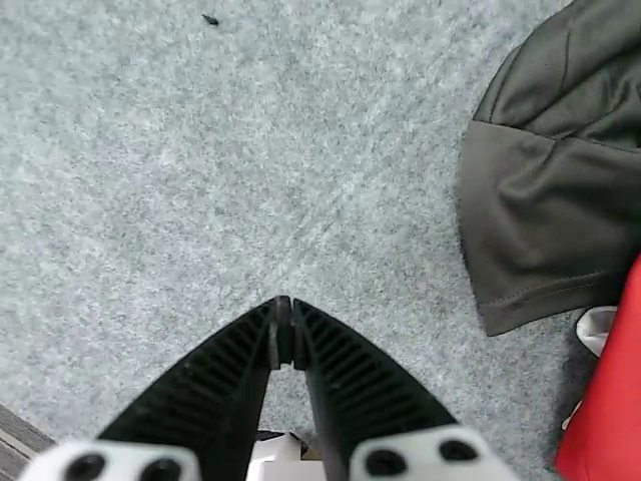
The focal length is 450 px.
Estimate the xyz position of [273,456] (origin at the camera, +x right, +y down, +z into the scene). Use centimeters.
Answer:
(-1.6, 10.8, 22.3)

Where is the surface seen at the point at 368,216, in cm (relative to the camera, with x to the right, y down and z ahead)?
(2.8, -0.8, 20.8)

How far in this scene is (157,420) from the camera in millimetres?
84

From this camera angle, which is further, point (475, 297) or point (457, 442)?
point (475, 297)

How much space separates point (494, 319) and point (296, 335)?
136 mm

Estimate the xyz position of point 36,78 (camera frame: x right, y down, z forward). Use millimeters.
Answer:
(-114, -66, 191)

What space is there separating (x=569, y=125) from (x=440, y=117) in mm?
52

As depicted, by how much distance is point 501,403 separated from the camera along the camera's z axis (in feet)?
0.769

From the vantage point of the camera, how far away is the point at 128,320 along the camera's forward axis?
0.725ft

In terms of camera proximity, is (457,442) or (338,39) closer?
(457,442)

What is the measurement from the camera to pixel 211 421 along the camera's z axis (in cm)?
8.5

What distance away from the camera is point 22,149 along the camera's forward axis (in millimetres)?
199

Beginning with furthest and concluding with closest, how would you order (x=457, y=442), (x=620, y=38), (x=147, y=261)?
(x=147, y=261) > (x=620, y=38) > (x=457, y=442)

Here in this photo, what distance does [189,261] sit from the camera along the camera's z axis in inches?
8.39

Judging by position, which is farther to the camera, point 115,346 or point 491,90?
point 115,346

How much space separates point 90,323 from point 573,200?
0.228 meters

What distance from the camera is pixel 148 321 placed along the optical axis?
22.1 cm

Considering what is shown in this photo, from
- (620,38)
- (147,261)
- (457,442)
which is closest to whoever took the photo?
(457,442)

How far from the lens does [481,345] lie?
0.741 ft

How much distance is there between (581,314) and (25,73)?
274 mm

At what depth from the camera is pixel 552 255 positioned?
0.675 feet

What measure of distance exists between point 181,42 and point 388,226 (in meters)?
0.118
